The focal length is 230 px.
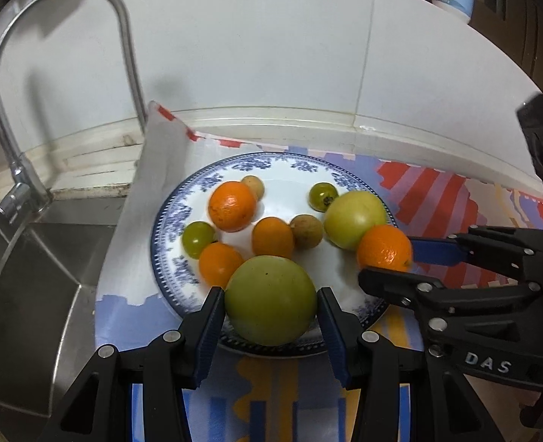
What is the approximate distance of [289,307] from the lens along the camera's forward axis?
0.10 metres

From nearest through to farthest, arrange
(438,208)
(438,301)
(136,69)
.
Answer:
(438,301), (136,69), (438,208)

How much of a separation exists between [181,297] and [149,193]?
0.323 ft

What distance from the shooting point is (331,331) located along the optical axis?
0.276 ft

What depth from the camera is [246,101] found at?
253 mm

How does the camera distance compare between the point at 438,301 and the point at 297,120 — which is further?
the point at 297,120

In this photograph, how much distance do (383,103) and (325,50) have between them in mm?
97

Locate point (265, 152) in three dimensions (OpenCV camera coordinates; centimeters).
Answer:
(-0.7, -8.0, 26.6)

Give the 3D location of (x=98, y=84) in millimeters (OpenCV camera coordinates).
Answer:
(-233, -190, 210)

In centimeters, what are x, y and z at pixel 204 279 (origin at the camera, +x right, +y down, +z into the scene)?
(-4.6, 4.0, 15.1)

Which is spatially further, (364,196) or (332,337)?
(364,196)

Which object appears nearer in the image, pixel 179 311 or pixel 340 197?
pixel 179 311

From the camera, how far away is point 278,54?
207 mm

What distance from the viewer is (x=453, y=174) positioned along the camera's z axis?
10.84 inches

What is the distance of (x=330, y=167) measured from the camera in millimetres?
253

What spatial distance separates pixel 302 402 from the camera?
109 mm

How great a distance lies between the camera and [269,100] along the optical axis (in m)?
0.25

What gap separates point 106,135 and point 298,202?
0.954ft

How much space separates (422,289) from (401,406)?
3.64 inches

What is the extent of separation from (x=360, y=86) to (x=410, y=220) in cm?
16.5

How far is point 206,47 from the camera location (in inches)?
7.84

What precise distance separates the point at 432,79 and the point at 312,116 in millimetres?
174

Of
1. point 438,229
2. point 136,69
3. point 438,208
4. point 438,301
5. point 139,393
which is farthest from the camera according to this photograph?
point 438,208
